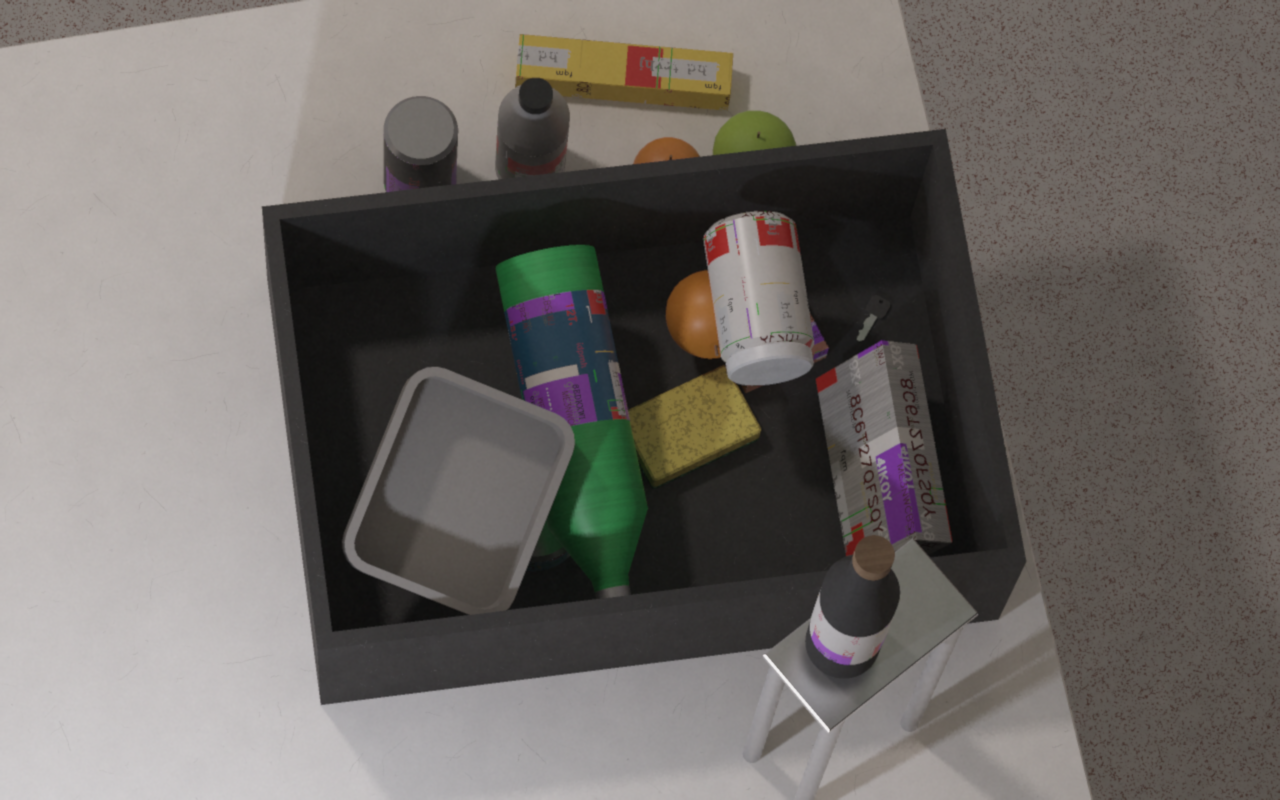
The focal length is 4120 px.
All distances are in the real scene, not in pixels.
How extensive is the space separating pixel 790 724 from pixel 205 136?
757 millimetres

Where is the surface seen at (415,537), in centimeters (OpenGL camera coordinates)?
(-19.1, -11.7, -351.0)

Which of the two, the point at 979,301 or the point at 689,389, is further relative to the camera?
the point at 979,301

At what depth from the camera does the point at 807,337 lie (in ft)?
11.623

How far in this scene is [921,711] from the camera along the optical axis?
3534 millimetres

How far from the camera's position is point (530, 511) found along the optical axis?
138.64 inches

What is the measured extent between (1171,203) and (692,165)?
1.044m

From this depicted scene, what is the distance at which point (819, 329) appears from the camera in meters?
3.715

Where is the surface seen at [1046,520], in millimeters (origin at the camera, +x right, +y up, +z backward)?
(428, -127, -4347)

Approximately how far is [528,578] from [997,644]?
41.6 centimetres

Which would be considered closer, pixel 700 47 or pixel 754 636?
pixel 754 636

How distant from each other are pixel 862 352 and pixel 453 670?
0.458 metres

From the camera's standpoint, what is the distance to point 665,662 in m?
3.604

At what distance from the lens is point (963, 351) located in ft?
11.722

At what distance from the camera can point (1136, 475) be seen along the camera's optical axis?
14.336 feet

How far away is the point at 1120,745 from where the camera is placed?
4268 millimetres

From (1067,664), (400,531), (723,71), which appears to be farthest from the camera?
(1067,664)
